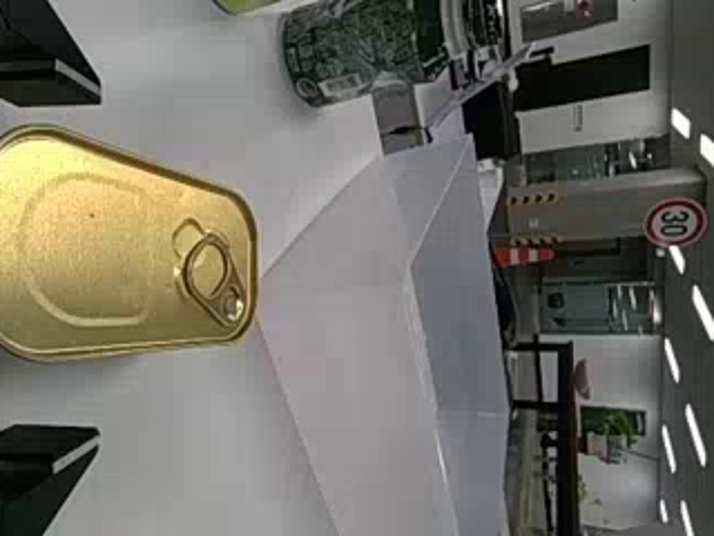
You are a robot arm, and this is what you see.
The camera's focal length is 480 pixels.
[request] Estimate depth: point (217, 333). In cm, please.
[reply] 16.6
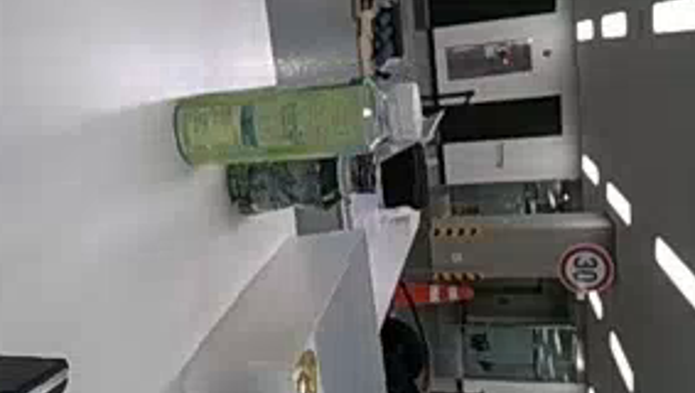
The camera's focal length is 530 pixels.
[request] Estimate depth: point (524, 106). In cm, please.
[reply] 850.1
